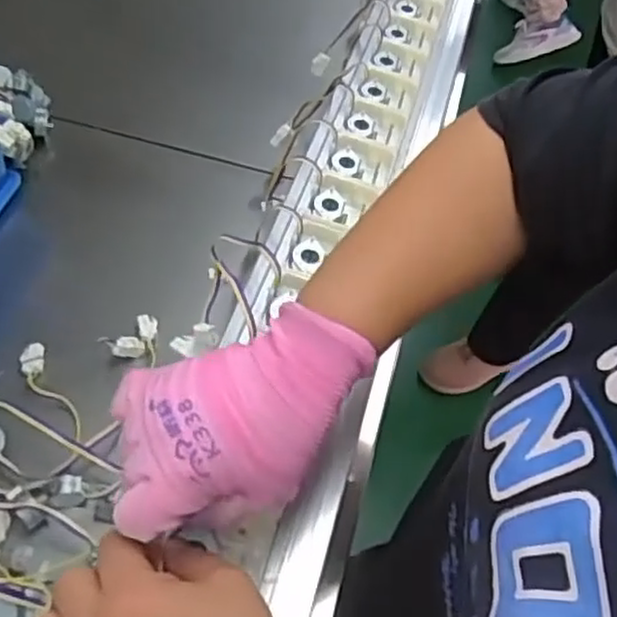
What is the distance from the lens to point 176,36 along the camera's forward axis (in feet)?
4.823

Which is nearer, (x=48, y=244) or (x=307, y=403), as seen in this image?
(x=307, y=403)

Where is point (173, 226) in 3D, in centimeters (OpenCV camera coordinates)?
(-15.1, -9.4, 79.5)

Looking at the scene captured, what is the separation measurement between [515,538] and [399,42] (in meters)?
0.540

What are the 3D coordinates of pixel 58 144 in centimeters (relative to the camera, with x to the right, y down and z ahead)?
(-27.3, -18.1, 76.5)

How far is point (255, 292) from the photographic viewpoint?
1.638 ft

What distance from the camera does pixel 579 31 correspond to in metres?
2.209

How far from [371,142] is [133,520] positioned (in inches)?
14.35

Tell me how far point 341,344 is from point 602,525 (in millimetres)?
144

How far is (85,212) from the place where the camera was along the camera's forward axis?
769mm

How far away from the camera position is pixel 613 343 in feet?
0.862

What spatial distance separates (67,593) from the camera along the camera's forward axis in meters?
0.346

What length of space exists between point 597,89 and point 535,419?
16.4 cm

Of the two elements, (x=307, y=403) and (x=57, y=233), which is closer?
(x=307, y=403)

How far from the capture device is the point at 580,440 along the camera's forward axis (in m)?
0.254

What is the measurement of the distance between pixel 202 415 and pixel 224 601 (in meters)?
0.076

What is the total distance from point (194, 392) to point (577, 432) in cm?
17.1

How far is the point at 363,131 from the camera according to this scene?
0.592m

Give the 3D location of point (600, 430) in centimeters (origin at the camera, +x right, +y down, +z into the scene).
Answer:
(9.8, 4.0, 25.0)

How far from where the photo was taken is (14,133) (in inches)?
24.53
